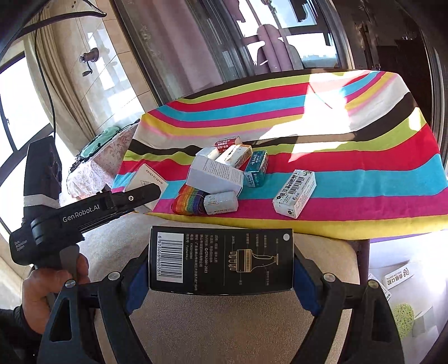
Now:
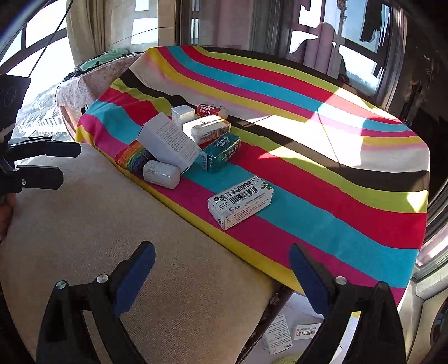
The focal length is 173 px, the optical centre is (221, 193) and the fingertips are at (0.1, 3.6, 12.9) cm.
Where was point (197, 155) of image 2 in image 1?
[243, 177]
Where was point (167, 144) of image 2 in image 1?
[217, 176]
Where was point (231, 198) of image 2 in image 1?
[289, 191]
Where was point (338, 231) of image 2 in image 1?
[375, 178]
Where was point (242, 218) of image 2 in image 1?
[304, 203]
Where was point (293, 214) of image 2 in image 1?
[337, 183]
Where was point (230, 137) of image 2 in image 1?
[258, 153]
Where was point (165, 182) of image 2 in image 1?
[229, 206]
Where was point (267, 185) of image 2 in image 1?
[308, 171]
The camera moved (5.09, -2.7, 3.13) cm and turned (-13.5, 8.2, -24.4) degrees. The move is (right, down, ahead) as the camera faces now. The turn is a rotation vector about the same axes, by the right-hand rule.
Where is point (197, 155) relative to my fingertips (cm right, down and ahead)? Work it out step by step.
In image 1: (243, 177)
Lens distortion: small
Corrected for the turn = (243, 177) rotated by (13.5, -8.2, 24.4) degrees = (233, 142)
Parallax in x = 233 − 197 = 36 px
Pixels from centre = 233 − 221 = 12 px
Depth = (focal length × move right − pixels from centre × move ahead) ÷ parallax = (173 × 5.09 − 12 × 3.13) ÷ 36 = (880.57 − 37.56) ÷ 36 = 843.01 ÷ 36 = 23.4 cm
Right of the camera = (x − centre x) × depth ÷ focal length = (197 − 221) × 23.4 ÷ 173 = -3.2 cm
Down from the camera = (y − centre y) × depth ÷ focal length = (155 − 193) × 23.4 ÷ 173 = -5.1 cm
Offset = (right, down, depth) − fingertips = (-3.2, -5.1, 23.4) − (0.1, 3.6, 12.9) = (-3.3, -8.7, 10.5) cm
Between the fingers? no
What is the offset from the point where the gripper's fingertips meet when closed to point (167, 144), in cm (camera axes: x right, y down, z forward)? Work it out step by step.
In image 1: (217, 176)
Lens distortion: too large to triangulate
Estimated depth ≈ 20.2 cm
Right of the camera ≈ -6.7 cm
Down from the camera ≈ -6.1 cm
Offset = (right, down, depth) − fingertips = (-6.7, -6.1, 20.2) − (0.1, 3.6, 12.9) = (-6.8, -9.7, 7.3) cm
Between the fingers? no
